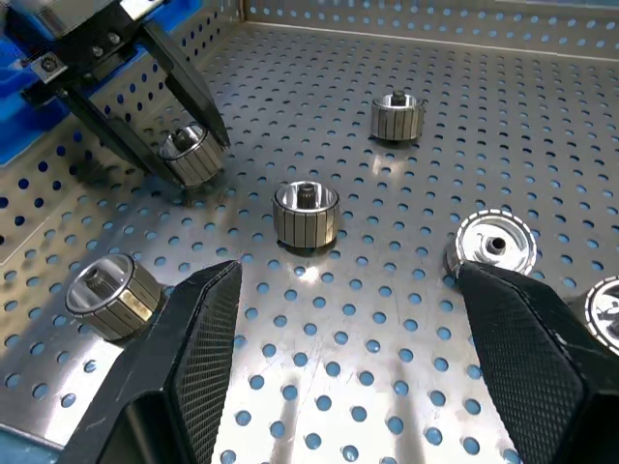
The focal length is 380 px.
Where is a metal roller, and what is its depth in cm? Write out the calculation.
Position in the image: (306, 207)
Edges: (306, 181), (306, 247)
Apparent size = 247 - 181 = 66 px
Real size ≈ 3.7 cm
Depth = focal length * real size / apparent size = 380 * 3.7 / 66 = 21.3 cm
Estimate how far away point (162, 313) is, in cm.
7.0
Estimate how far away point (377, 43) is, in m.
0.386
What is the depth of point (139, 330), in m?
0.185
